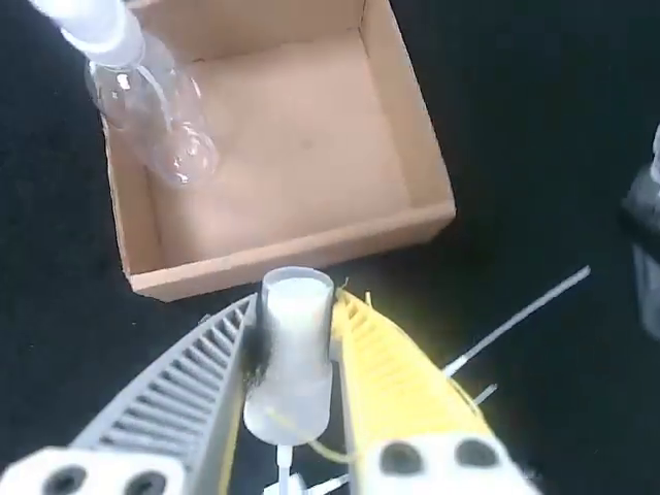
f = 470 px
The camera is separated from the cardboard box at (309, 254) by 9.9 inches.
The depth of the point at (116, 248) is 11.5 inches.
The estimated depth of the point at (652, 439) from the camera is 9.9 inches.
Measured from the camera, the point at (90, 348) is 10.7 inches away.
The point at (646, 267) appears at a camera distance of 11.0 inches.
